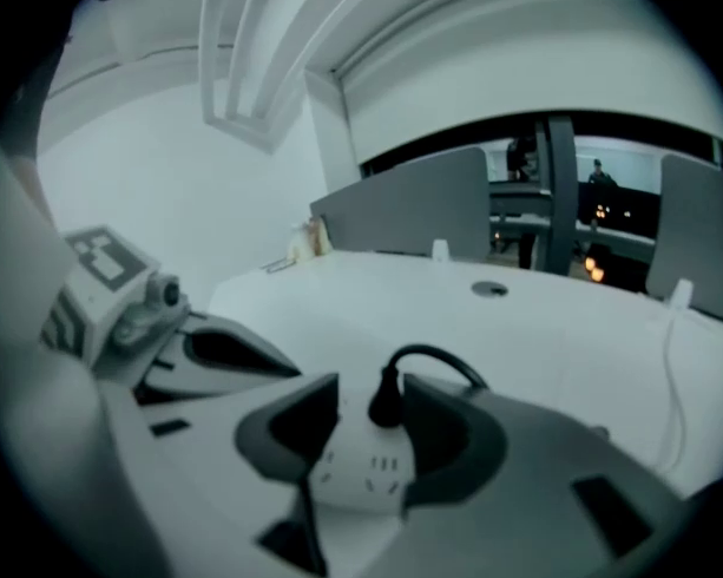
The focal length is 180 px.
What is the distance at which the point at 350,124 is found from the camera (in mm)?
761

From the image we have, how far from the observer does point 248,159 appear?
1.120 m

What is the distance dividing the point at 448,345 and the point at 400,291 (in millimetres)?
161

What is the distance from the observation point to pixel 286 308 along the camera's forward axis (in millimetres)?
379

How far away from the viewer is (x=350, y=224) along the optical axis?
0.663m

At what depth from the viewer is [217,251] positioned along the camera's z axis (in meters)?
1.136

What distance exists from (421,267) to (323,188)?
70.6cm

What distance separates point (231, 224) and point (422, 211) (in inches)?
55.95

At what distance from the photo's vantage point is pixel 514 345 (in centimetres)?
16.1

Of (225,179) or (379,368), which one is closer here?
(379,368)

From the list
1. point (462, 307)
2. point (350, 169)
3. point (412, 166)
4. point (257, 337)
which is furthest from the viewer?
point (350, 169)

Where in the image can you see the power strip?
[360,472]

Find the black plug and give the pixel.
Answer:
[386,402]

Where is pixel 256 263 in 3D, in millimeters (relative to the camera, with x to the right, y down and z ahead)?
(-865, -209, 1337)

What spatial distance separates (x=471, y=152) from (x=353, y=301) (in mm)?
382

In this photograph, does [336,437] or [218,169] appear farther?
[218,169]

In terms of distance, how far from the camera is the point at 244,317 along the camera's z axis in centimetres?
37.5

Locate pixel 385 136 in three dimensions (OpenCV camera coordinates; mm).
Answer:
(105, -708, 666)

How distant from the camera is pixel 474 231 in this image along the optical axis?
335mm
